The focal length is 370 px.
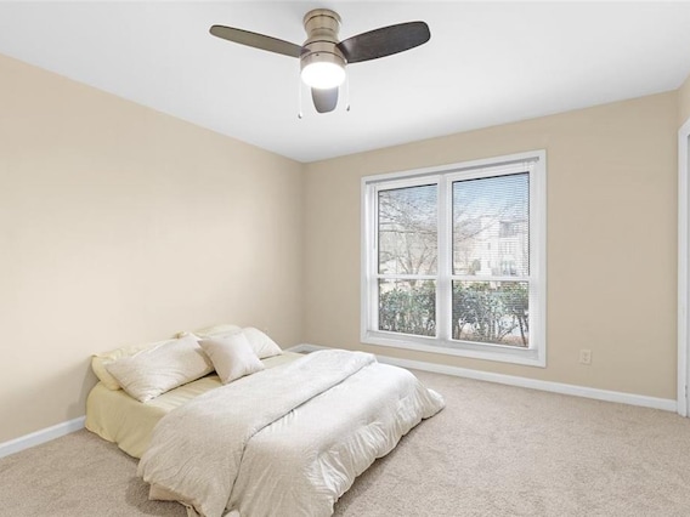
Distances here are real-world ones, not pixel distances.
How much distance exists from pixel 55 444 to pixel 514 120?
15.0ft

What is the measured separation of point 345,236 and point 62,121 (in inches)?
116

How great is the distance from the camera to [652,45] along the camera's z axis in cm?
235

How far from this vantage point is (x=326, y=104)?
2430mm

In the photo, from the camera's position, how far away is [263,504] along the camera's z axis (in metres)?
1.71

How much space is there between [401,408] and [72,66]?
3.28m

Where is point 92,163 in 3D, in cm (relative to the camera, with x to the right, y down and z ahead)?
(-195, -74, 292)

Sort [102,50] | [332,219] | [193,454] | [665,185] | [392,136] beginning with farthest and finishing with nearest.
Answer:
[332,219]
[392,136]
[665,185]
[102,50]
[193,454]

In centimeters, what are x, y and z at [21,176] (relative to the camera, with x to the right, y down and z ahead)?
(-217, -55, 254)

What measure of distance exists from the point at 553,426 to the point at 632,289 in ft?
4.50

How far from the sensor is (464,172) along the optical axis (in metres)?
3.98

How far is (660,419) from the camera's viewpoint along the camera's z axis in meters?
2.83

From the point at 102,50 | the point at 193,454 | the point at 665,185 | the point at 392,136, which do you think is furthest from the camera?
the point at 392,136

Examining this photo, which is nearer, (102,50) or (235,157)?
(102,50)

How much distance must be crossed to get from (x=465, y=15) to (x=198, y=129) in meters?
2.67

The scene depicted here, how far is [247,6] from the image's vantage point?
202 centimetres

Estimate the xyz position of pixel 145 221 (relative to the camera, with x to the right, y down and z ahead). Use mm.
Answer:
(-1735, -321, 3282)

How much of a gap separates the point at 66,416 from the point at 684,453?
4.21 meters

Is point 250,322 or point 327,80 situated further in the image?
point 250,322

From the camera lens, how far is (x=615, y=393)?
10.5 ft

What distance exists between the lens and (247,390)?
93.1 inches

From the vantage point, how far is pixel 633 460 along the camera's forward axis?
7.49 feet
